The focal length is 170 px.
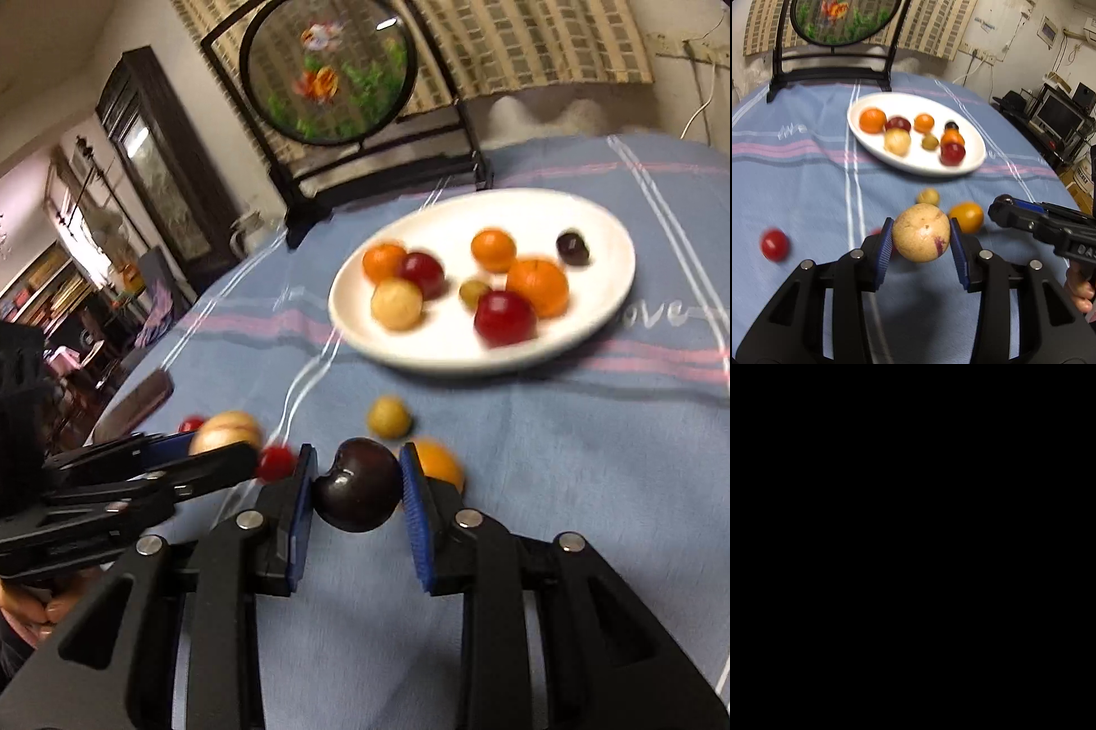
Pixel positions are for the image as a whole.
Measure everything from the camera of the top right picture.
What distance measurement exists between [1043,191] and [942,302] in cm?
32.4

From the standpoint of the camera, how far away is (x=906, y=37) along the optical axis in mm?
746

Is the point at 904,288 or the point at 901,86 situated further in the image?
the point at 901,86

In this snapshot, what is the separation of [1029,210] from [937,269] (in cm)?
10.6

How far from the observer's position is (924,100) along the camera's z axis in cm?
37.8

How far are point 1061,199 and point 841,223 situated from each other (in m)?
0.46

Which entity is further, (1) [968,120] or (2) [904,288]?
(1) [968,120]

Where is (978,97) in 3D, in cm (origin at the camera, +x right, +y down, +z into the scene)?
(26.4, -35.1, 61.6)

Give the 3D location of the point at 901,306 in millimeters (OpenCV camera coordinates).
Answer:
(-12, 112, 126)

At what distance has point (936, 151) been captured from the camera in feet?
0.94

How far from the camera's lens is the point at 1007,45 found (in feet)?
2.86

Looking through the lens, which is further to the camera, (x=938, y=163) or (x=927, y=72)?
(x=927, y=72)

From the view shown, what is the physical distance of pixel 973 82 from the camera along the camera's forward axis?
3.642ft

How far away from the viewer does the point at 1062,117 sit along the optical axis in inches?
37.75

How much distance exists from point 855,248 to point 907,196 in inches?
3.68

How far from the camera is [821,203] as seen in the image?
174mm

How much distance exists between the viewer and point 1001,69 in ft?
3.45
